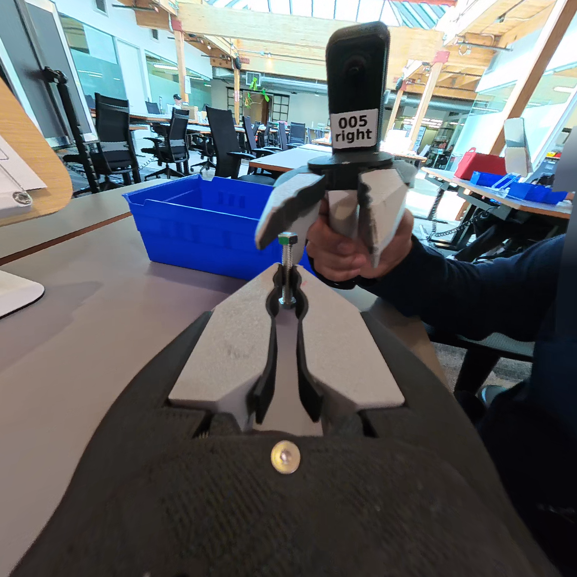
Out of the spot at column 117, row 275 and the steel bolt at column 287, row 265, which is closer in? steel bolt at column 287, row 265
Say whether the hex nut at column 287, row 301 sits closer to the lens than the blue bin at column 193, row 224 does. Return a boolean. True
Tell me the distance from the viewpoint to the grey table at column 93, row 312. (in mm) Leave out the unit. 279
